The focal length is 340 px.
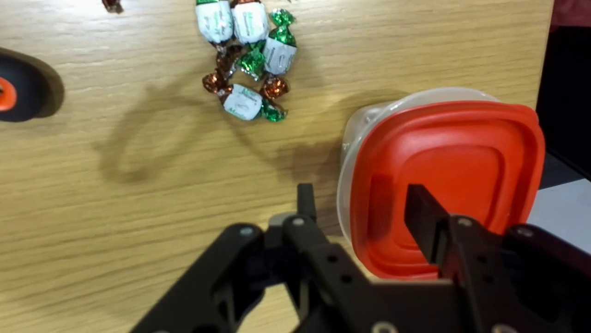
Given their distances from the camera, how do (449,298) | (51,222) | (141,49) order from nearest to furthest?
1. (449,298)
2. (141,49)
3. (51,222)

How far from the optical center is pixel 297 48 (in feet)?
0.74

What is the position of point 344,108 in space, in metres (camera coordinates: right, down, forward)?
(0.034, -0.044, 0.251)

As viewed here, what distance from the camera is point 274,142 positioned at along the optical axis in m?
0.25

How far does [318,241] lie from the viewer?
11.2 cm

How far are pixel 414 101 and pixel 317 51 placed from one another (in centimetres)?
7.9

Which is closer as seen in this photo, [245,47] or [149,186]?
[245,47]

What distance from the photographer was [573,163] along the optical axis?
0.47m

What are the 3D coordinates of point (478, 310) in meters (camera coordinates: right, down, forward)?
(0.040, 0.031, 0.075)

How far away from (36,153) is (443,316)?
24.8 centimetres

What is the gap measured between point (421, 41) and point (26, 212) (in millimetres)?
300

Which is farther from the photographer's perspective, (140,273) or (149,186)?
(140,273)

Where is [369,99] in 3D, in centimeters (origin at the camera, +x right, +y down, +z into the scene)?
(5.3, -5.1, 25.3)

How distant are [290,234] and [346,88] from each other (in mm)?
155

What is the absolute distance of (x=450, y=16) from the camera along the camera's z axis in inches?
9.50

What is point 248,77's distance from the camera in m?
0.23

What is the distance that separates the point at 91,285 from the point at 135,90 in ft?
0.52

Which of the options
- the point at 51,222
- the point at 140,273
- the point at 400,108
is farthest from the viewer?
the point at 140,273

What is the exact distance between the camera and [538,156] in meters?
0.20

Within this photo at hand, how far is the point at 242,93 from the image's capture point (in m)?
0.22

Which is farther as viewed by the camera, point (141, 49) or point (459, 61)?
point (459, 61)

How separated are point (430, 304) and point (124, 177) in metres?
0.22

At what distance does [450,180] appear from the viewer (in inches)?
7.94
